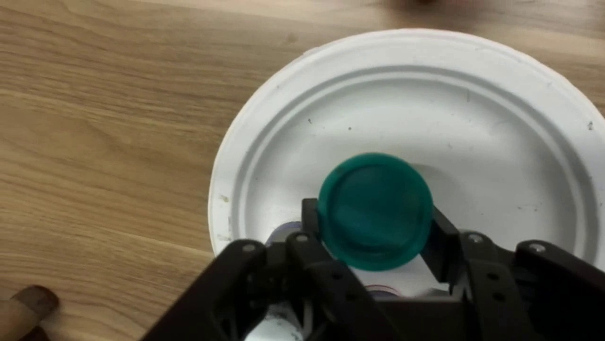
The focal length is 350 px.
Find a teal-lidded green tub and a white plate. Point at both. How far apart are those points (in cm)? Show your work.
Teal-lidded green tub: pixel (375, 213), depth ≈ 15.2 cm
White plate: pixel (454, 123), depth ≈ 17.9 cm
Offset in the image plane ≈ 6.4 cm
Depth offset = 17.9 − 15.2 = 2.7 cm
Total distance = √(offset in the image plane² + depth offset²) = √(6.4² + 2.7²) = 6.9 cm
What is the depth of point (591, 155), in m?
0.15
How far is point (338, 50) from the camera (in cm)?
16.4
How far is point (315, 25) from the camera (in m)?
0.18
